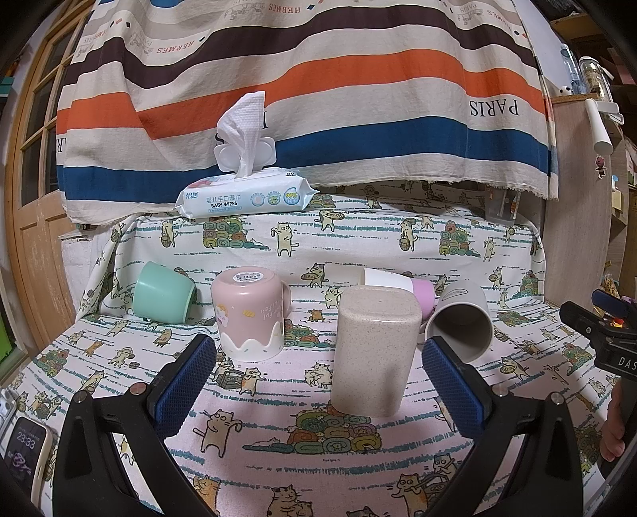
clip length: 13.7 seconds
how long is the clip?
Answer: The clip is 13.7 seconds long.
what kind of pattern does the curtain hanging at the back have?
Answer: It has wide horizontal stripes in dark brown, orange and blue on a pale background.
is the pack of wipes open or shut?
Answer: open, with a wipe sticking out
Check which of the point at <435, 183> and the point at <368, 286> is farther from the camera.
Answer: the point at <435, 183>
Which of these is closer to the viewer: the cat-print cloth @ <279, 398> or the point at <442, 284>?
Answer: the cat-print cloth @ <279, 398>
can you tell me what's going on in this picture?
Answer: A gripper's two open jaws are in front of several cups on a cloth printed with cartoon cats, with a pack of baby wipes and a striped curtain behind them.
